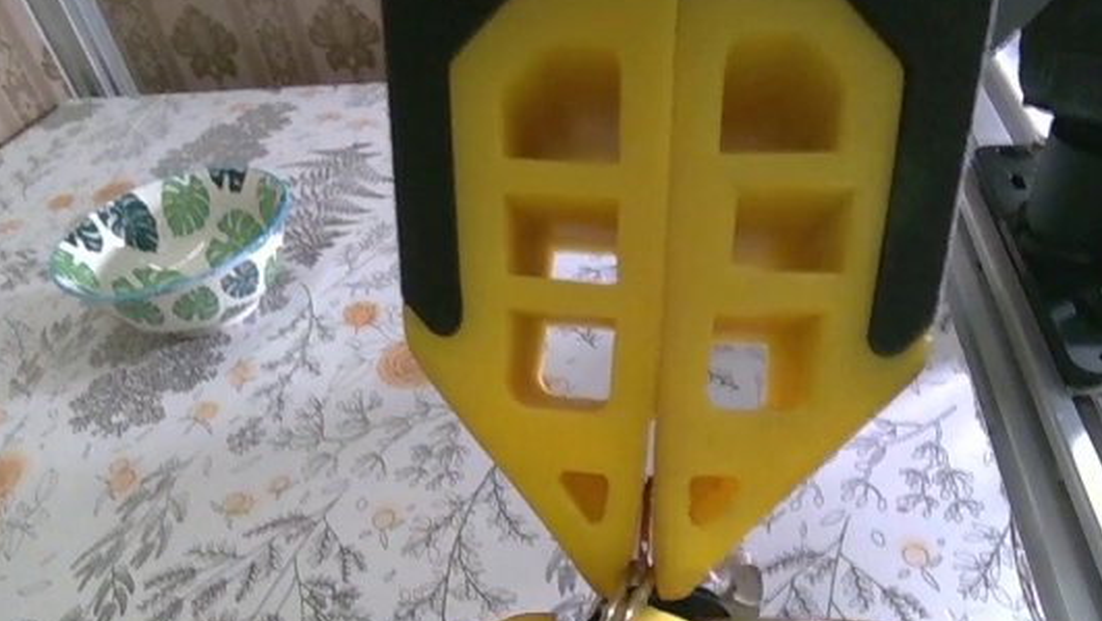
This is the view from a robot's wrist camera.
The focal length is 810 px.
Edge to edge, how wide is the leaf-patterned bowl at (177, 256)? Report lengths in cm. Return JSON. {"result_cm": 11.8}
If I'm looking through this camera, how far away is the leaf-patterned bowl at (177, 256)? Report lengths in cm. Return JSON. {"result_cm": 46.6}
